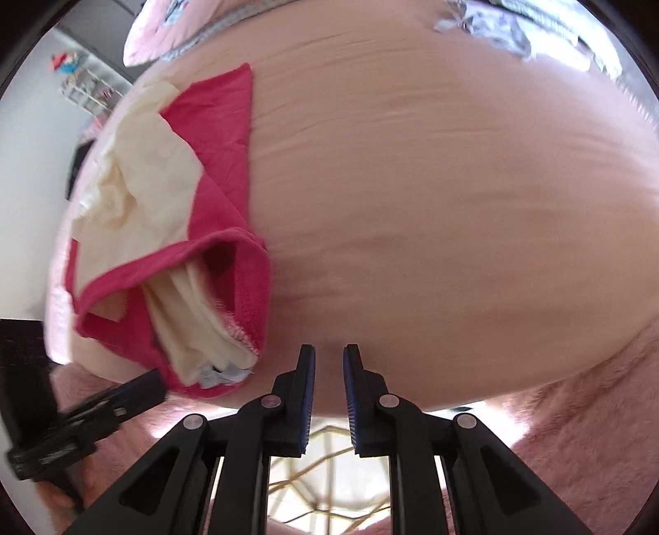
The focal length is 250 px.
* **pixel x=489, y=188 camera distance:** 5 inches
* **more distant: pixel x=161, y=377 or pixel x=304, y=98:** pixel x=304, y=98
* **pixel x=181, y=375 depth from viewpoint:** 5 inches
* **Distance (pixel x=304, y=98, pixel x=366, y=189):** 5 inches
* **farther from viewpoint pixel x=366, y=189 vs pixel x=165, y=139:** pixel x=165, y=139
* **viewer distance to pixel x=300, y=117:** 7 inches
